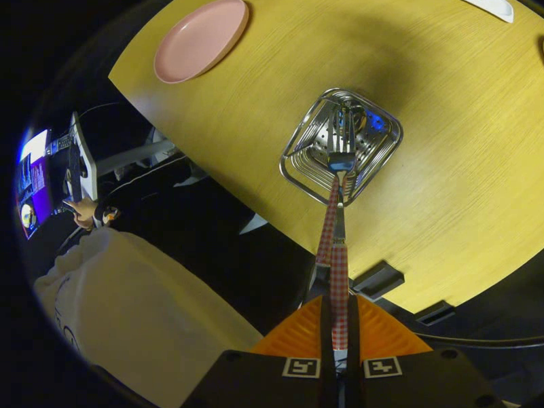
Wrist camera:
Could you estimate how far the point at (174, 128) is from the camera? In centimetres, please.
It's 35.2 cm away.
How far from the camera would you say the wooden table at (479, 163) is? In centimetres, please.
Close to 17.3 cm.
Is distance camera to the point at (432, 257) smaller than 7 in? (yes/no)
No.
